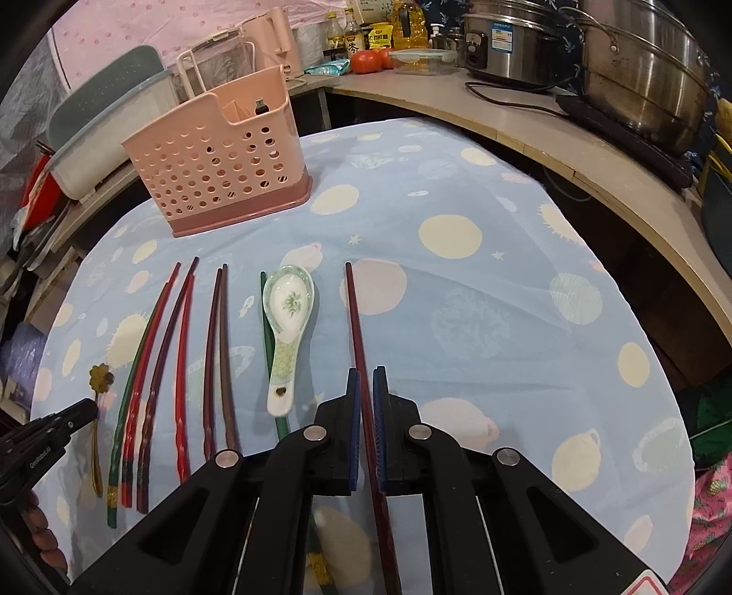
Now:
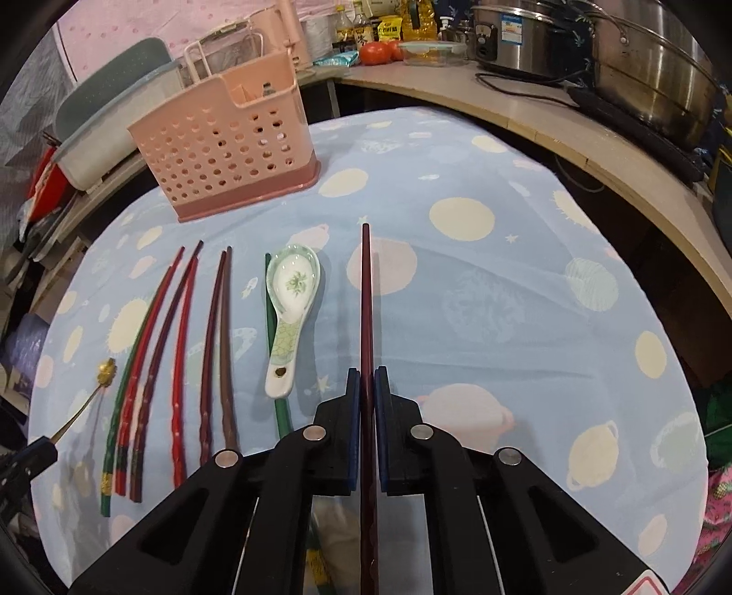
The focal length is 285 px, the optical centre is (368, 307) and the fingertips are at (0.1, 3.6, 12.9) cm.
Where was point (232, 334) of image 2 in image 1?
[231, 352]
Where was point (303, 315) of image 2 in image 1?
[299, 335]
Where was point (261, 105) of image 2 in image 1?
[253, 123]
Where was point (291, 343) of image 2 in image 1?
[290, 363]
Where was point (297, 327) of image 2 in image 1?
[294, 348]
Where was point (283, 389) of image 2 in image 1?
[284, 409]
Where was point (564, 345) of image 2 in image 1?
[547, 359]
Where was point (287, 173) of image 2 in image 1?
[280, 190]
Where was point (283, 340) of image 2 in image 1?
[281, 360]
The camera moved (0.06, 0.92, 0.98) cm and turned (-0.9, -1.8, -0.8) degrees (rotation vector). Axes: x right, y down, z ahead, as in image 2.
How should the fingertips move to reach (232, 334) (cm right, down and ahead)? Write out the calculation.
In image 1: (231, 352)
Lens distortion: too large to triangulate
Estimated depth ~ 17.6 cm
Right of the camera ~ -9.2 cm
Down from the camera ~ 1.8 cm
Offset = (right, down, depth) - fingertips = (-9.2, 1.8, 17.6) - (0.1, 3.6, 12.9) = (-9.3, -1.8, 4.7) cm
Between the fingers? no
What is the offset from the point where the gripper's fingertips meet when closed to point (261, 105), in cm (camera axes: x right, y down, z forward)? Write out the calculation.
In image 1: (253, 123)
Lens distortion: too large to triangulate
Estimated depth ~ 19.1 cm
Right of the camera ~ -9.5 cm
Down from the camera ~ -17.9 cm
Offset = (right, down, depth) - fingertips = (-9.5, -17.9, 19.1) - (0.1, 3.6, 12.9) = (-9.6, -21.5, 6.2) cm
Between the fingers? no
